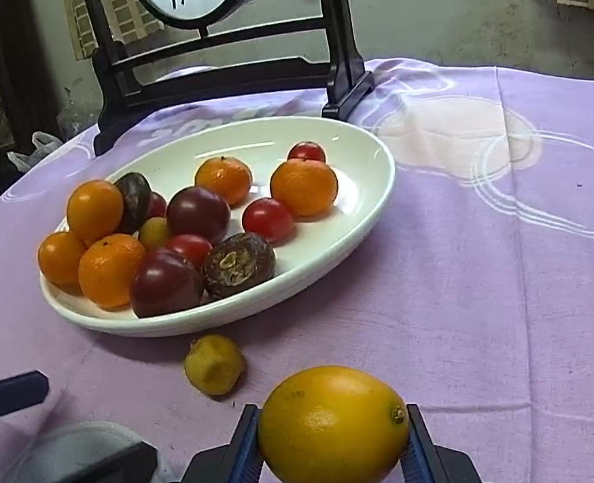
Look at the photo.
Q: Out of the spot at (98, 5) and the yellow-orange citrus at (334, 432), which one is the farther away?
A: spot at (98, 5)
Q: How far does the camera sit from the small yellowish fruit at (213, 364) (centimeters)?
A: 17.6
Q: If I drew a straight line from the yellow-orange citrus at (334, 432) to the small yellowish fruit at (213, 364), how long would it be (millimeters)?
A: 96
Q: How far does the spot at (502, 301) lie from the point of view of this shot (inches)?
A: 7.6
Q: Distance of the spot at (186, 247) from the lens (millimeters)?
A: 232
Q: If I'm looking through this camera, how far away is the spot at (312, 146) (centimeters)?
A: 30.7
